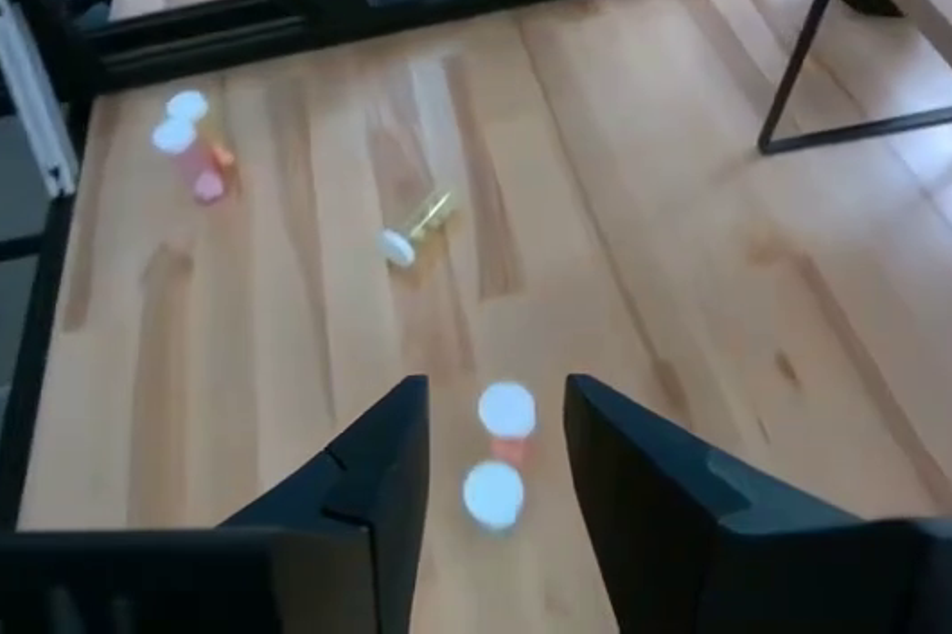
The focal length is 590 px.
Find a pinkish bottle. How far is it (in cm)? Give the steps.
Pixel: (176, 140)
Endpoints: (163, 121), (221, 197)
Apparent size = √((221 − 163)² + (197 − 121)²) = 96 px
Actual size ≈ 6.4 cm
Depth = focal length × actual size ÷ apparent size = 590 × 6.4 ÷ 96 = 39.3 cm
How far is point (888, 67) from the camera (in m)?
0.429
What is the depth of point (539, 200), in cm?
40.3
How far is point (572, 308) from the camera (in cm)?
36.1
